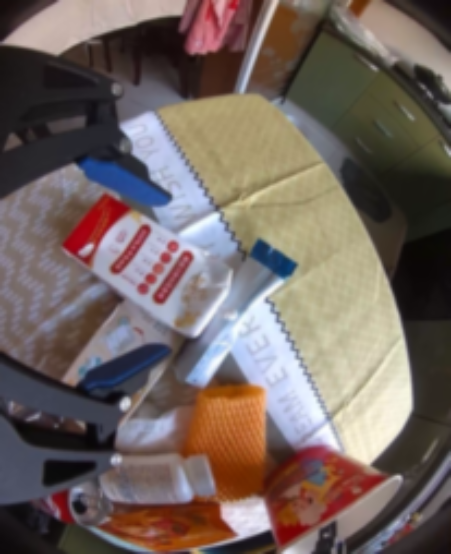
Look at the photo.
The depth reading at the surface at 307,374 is 0.17 metres.
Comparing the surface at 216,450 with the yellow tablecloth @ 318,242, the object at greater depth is the yellow tablecloth @ 318,242.
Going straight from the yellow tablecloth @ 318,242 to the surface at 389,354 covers 0.17 metres.
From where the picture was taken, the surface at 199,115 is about 0.20 metres away.
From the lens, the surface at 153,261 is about 0.13 metres away.
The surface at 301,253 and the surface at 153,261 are 0.13 metres apart.
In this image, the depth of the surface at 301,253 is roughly 0.19 metres.
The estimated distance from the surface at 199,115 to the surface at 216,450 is 0.34 metres.
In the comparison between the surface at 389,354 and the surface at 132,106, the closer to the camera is the surface at 389,354.
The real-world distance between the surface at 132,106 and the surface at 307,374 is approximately 1.61 metres.
